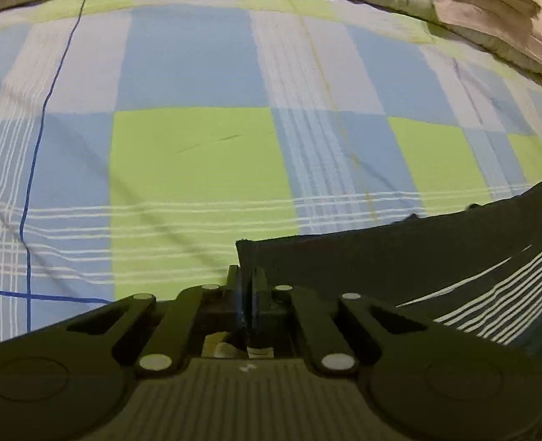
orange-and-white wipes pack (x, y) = no orange-and-white wipes pack in this image
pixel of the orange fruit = not in this picture
checked sheet (x, y) = (191, 160)
